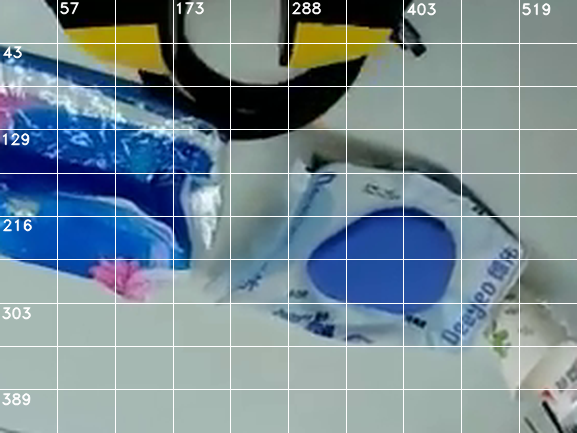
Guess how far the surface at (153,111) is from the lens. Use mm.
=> about 180 mm
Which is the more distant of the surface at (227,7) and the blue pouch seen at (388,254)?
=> the blue pouch seen at (388,254)
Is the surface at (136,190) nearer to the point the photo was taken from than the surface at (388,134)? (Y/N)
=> Y
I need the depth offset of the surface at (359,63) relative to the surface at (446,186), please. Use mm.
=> about -43 mm
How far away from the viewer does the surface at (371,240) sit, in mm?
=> about 248 mm
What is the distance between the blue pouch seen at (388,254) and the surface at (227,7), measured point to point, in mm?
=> about 165 mm
